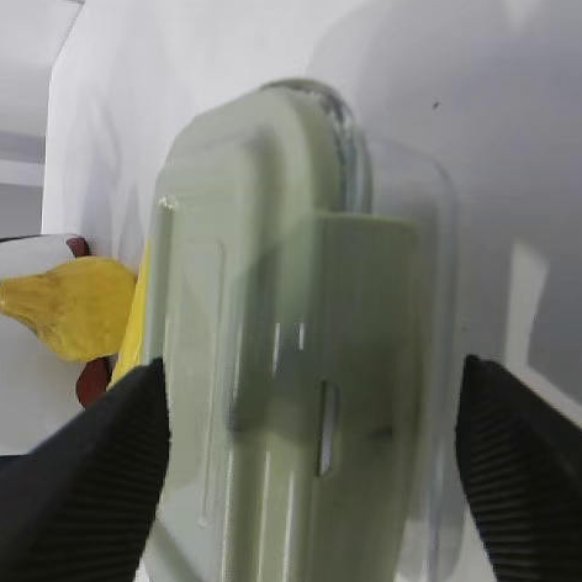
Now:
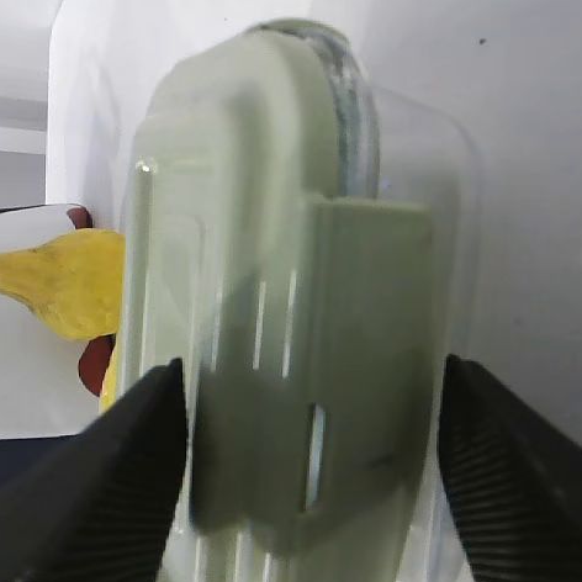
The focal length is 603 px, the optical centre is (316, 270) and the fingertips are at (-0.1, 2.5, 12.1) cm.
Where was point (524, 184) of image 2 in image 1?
[488, 212]
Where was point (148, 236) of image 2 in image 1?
[170, 261]
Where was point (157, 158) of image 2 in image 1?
[177, 196]
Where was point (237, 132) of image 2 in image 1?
[254, 169]
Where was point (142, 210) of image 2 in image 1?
[164, 240]
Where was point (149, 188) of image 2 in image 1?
[171, 221]
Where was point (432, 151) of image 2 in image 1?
[414, 184]
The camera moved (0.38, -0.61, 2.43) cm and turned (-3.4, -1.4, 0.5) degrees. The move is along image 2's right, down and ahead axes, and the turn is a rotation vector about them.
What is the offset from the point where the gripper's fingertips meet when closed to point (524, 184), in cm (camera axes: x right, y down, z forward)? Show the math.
In image 1: (488, 212)
Lens distortion: small
Without the rotation = (488, 212) rotated by (3.4, 1.4, -0.5) degrees = (505, 173)
Shift in x = 505 − 524 = -19 px
Pixels from centre = 505 − 316 = 189 px
Depth = (focal length × move right − pixels from centre × move ahead) / shift = (603 × 0.38 − 189 × 2.43) / (-19) = (229.14 − 459.27) / (-19) = -230.13 / (-19) = 12.1 cm
Right of the camera = (x − centre x) × depth / focal length = (524 − 316) × 12.1 / 603 = 4.2 cm
Down from the camera = (y − centre y) × depth / focal length = (184 − 270) × 12.1 / 603 = -1.7 cm
From the fingertips = (right, down, depth) − fingertips = (4.2, -1.7, 12.1) − (-0.1, 2.5, 12.1) = (4.3, -4.2, 0.0) cm
Between the fingers? no
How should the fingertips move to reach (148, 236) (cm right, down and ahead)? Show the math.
In image 1: (170, 261)
Lens distortion: small
Without the rotation = (170, 261) rotated by (3.4, 1.4, -0.5) degrees = (185, 226)
Shift in x = 185 − 148 = 37 px
Pixels from centre = 185 − 316 = -131 px
Depth = (focal length × move right − pixels from centre × move ahead) / shift = (603 × 0.38 − (-131) × 2.43) / 37 = (229.14 − (-318.33)) / 37 = 547.47 / 37 = 14.8 cm
Right of the camera = (x − centre x) × depth / focal length = (148 − 316) × 14.8 / 603 = -4.1 cm
Down from the camera = (y − centre y) × depth / focal length = (236 − 270) × 14.8 / 603 = -0.8 cm
From the fingertips = (right, down, depth) − fingertips = (-4.1, -0.8, 14.8) − (-0.1, 2.5, 12.1) = (-4.0, -3.3, 2.7) cm
Between the fingers? no
